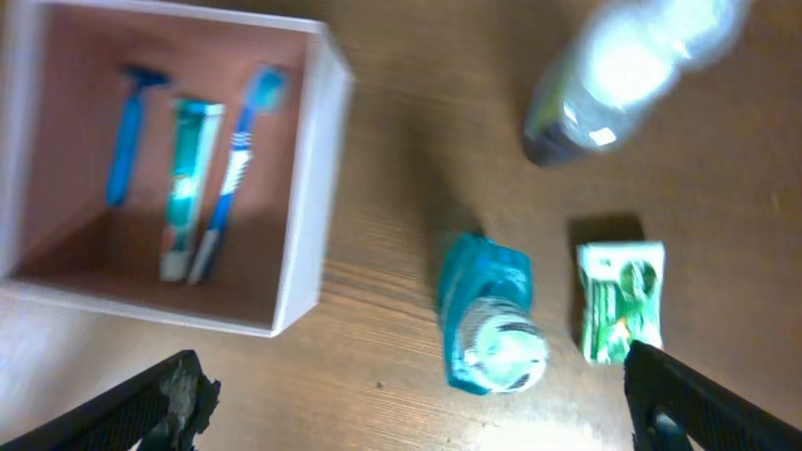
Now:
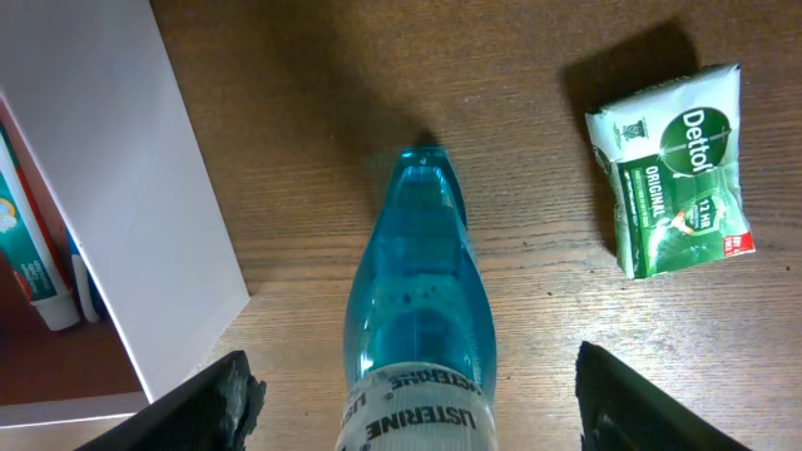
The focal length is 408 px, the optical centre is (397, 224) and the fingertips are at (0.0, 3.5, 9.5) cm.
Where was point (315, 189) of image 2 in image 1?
[396, 241]
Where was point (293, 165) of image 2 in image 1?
[389, 221]
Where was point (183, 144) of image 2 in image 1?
[327, 183]
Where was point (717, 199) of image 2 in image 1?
[645, 318]
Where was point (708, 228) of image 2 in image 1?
[638, 334]
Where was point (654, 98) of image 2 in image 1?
[618, 247]
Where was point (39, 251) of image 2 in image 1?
[192, 219]
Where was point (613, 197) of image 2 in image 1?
[584, 301]
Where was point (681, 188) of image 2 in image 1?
[626, 305]
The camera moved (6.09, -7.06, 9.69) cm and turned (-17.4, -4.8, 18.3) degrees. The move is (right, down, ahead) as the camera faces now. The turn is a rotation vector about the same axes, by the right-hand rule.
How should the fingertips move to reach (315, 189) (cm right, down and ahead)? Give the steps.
Same point in image 1: (396, 241)
Lens distortion: small
Corrected for the turn = (396, 241) rotated by (17.4, 4.8, -18.3) degrees = (416, 110)
Disparity in x = 416 - 315 = 101 px
Pixels from centre = 416 - 397 = 19 px
Depth = (focal length · move right - pixels from centre · move ahead) / disparity = (408 · 6.09 - 19 · 9.69) / 101 = (2484.72 - 184.11) / 101 = 2300.61 / 101 = 22.8 cm
Right of the camera = (x - centre x) · depth / focal length = (315 - 397) · 22.8 / 408 = -4.6 cm
Down from the camera = (y - centre y) · depth / focal length = (189 - 224) · 22.8 / 408 = -2.0 cm
Offset = (right, down, depth) - fingertips = (-4.6, -2.0, 22.8) - (0.0, 3.5, 9.5) = (-4.6, -5.5, 13.3) cm
Would closing now pinch that exact spot? no
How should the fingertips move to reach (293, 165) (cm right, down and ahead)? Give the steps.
Same point in image 1: (389, 221)
Lens distortion: small
Corrected for the turn = (389, 221) rotated by (17.4, 4.8, -18.3) degrees = (402, 92)
Disparity in x = 402 - 293 = 109 px
Pixels from centre = 402 - 397 = 5 px
Depth = (focal length · move right - pixels from centre · move ahead) / disparity = (408 · 6.09 - 5 · 9.69) / 109 = (2484.72 - 48.45) / 109 = 2436.27 / 109 = 22.4 cm
Right of the camera = (x - centre x) · depth / focal length = (293 - 397) · 22.4 / 408 = -5.7 cm
Down from the camera = (y - centre y) · depth / focal length = (165 - 224) · 22.4 / 408 = -3.2 cm
Offset = (right, down, depth) - fingertips = (-5.7, -3.2, 22.4) - (0.0, 3.5, 9.5) = (-5.7, -6.7, 12.9) cm
Would closing now pinch that exact spot? no
